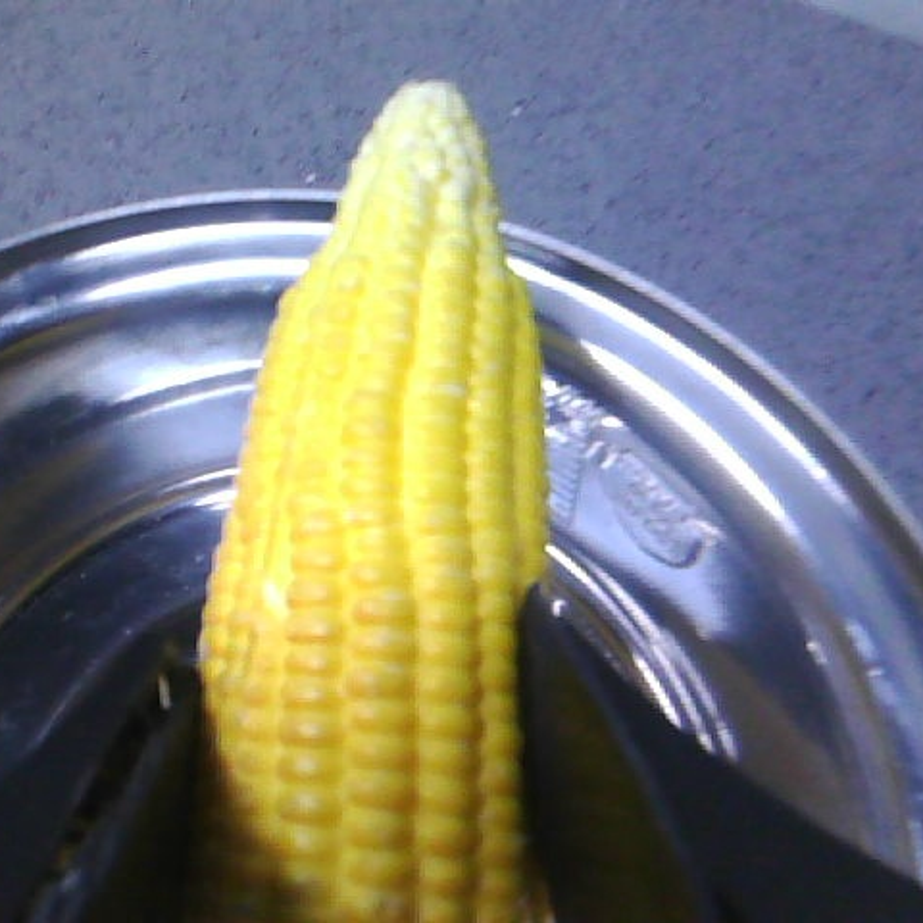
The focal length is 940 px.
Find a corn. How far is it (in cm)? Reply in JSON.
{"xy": [377, 562], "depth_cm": 9.9}
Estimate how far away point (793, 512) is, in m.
0.158
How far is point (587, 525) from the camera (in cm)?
20.1
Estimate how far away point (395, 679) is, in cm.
9.3
